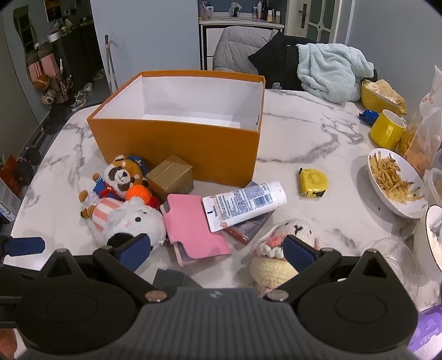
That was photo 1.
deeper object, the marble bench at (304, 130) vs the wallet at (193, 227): the marble bench
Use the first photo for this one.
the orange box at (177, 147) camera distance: 12.2 inches
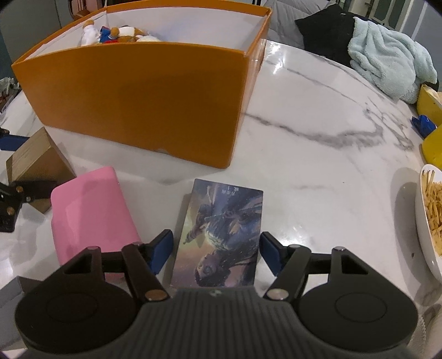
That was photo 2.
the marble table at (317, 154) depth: 8.7 inches
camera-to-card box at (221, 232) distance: 5.2 inches
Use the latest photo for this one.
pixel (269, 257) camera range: 4.5 inches
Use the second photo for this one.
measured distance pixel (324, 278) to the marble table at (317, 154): 5.5 inches
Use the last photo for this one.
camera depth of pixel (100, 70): 4.8 inches
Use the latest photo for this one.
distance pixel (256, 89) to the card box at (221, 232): 8.9 inches
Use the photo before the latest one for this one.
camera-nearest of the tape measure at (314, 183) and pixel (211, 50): the tape measure at (314, 183)
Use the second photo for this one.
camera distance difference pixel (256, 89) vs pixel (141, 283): 8.3 inches
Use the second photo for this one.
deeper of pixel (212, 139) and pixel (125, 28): pixel (125, 28)
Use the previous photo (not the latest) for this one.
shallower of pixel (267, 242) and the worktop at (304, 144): pixel (267, 242)
